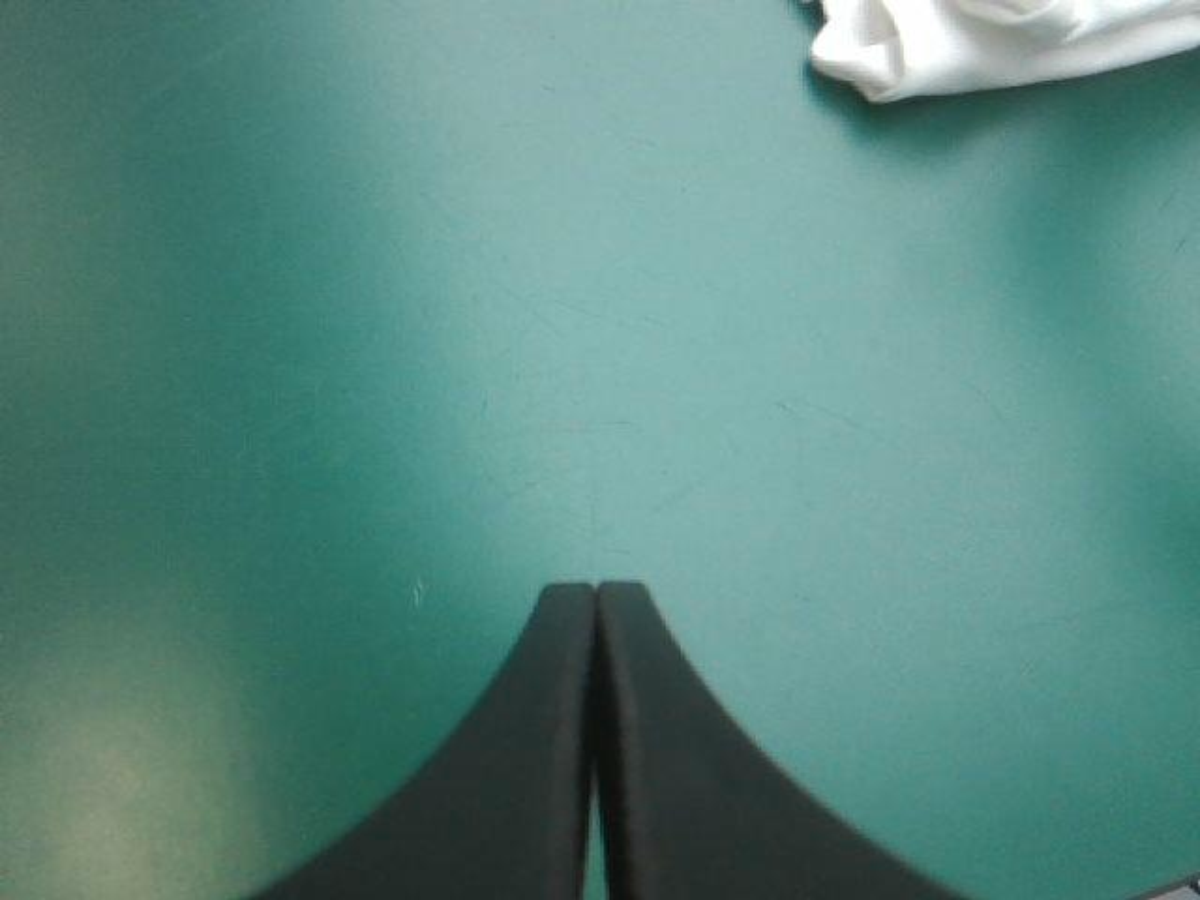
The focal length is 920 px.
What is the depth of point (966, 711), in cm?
32.4
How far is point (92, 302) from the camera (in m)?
0.339
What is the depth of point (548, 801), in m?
0.071
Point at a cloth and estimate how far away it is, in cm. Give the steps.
Location: (897, 47)
Edge pixels: (812, 50), (1185, 50)
Span in pixels = 1185 - 812 = 373 px
True span: about 16.1 cm
Distance from the camera = focal length * true span / span in pixels = 920 * 16.1 / 373 = 39.7 cm
